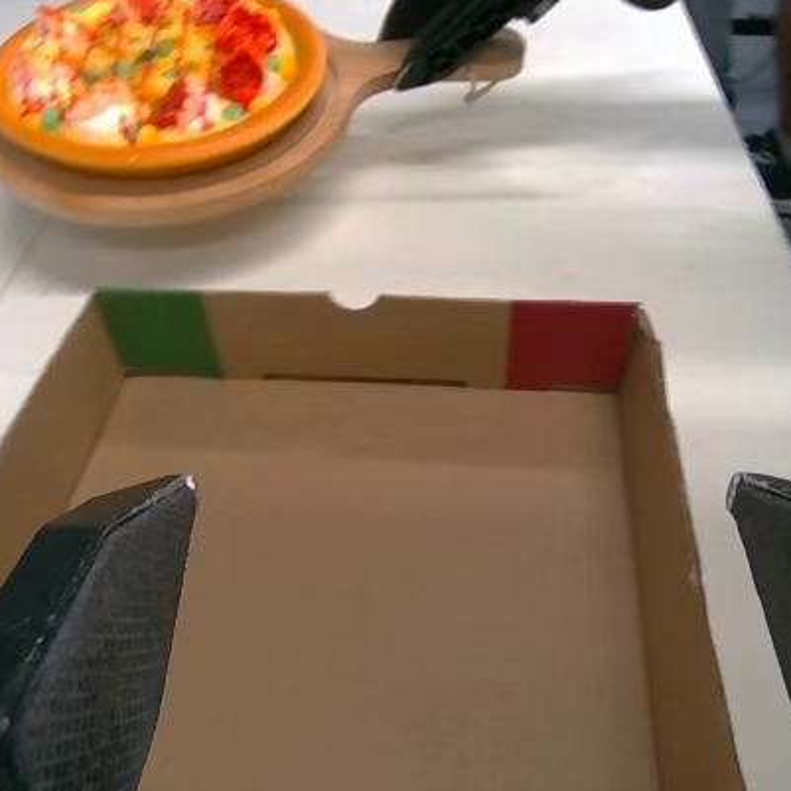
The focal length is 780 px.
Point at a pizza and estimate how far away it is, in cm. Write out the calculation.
Position in the image: (139, 66)
Edge pixels: (10, 64), (294, 58)
Apparent size = sqrt((294 - 10)^2 + (64 - 58)^2) = 284 px
Real size ≈ 14.0 cm
Distance = focal length * real size / apparent size = 780 * 14.0 / 284 = 38.5 cm
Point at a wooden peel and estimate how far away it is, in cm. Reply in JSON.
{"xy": [361, 66], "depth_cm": 40.8}
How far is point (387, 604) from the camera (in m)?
0.258
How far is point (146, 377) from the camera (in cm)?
33.9
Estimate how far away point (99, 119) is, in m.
0.353
